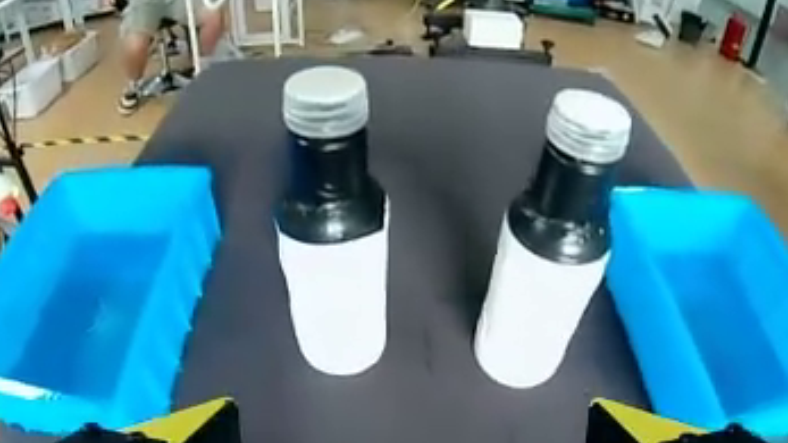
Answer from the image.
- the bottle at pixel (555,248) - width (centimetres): 6.1
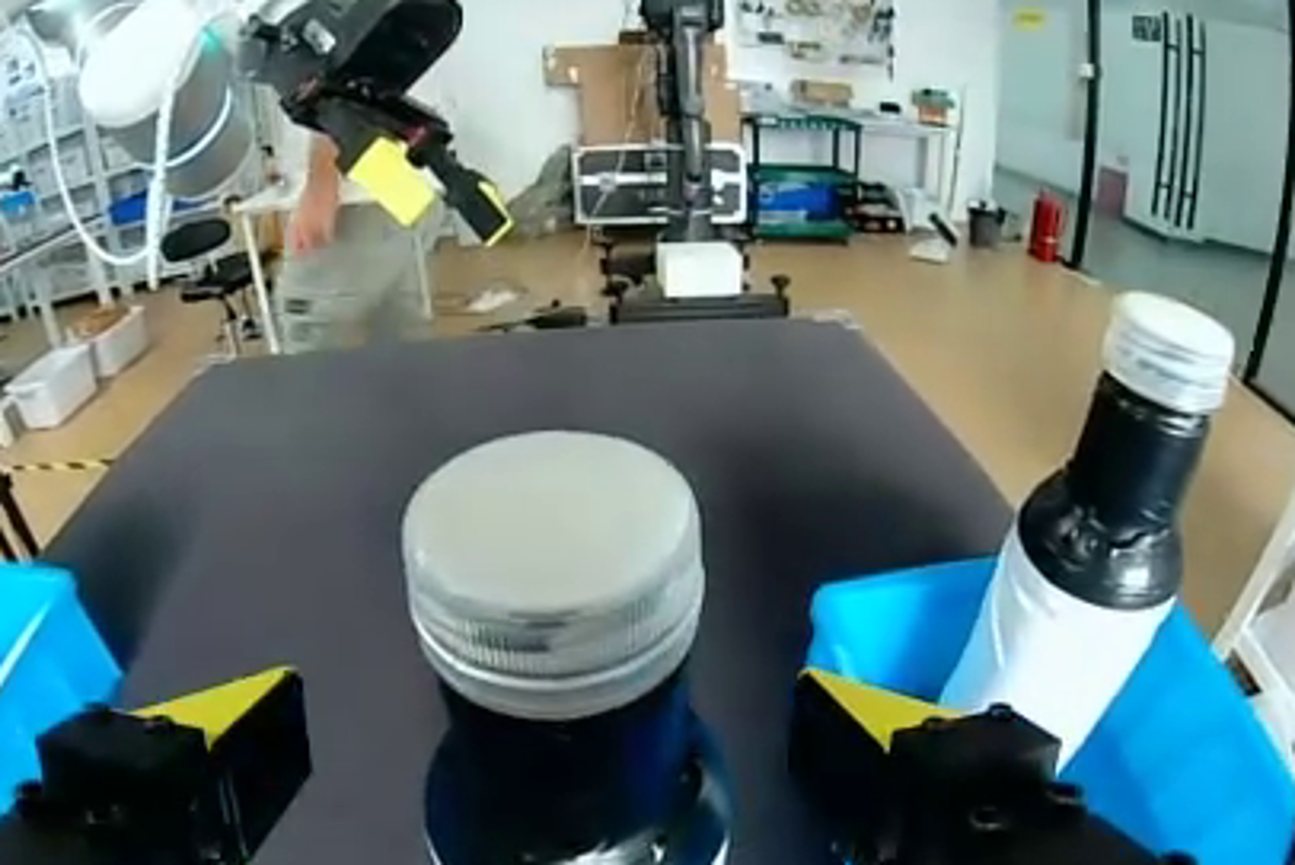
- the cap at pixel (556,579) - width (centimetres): 3.6
